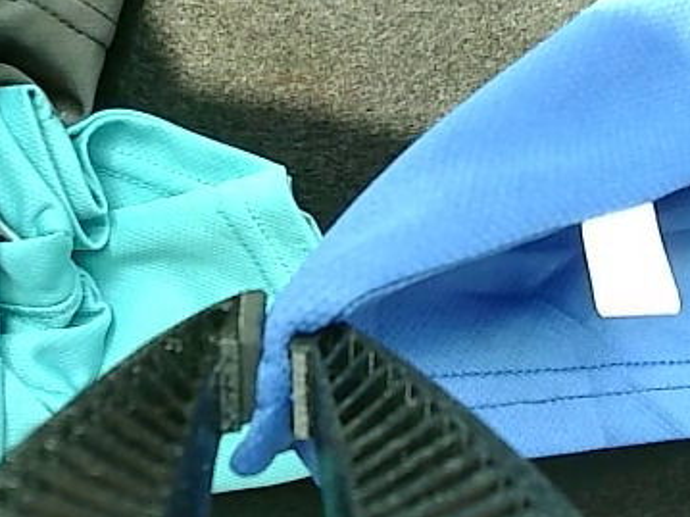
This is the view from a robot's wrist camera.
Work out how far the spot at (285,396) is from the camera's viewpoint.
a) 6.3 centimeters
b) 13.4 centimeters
b
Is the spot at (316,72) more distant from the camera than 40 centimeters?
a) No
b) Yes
a
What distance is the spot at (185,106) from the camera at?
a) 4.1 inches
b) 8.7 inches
b
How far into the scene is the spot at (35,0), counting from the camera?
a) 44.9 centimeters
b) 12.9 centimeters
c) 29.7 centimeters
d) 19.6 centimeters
d
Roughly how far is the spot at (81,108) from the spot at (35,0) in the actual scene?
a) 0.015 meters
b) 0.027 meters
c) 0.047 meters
b
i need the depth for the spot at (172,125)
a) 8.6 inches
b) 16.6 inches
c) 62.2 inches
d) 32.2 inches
a
